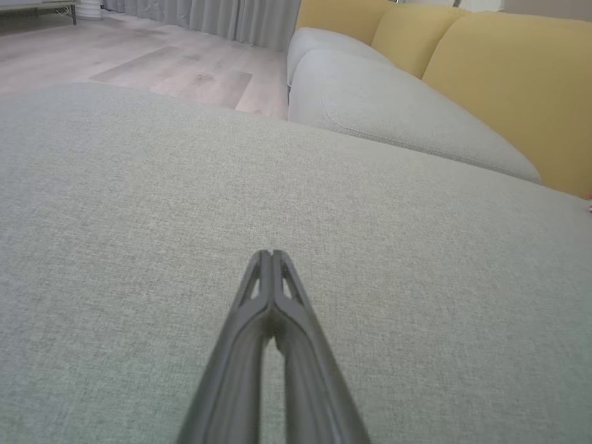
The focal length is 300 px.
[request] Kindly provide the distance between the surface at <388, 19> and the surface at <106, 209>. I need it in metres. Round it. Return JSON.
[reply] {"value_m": 2.68}
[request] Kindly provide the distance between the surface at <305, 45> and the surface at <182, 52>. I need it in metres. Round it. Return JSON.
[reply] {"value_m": 1.14}
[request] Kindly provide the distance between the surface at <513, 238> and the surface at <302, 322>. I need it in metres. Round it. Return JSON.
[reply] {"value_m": 0.31}
